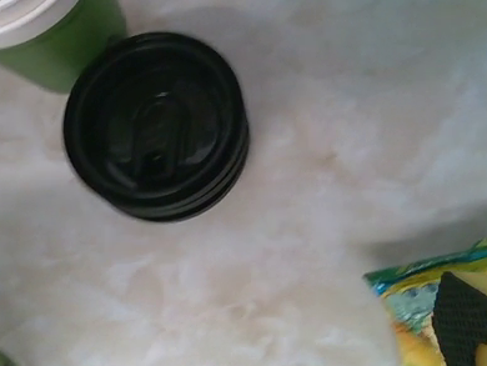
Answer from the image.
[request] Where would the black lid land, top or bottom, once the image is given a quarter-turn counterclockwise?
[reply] bottom
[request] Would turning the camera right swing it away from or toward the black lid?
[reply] away from
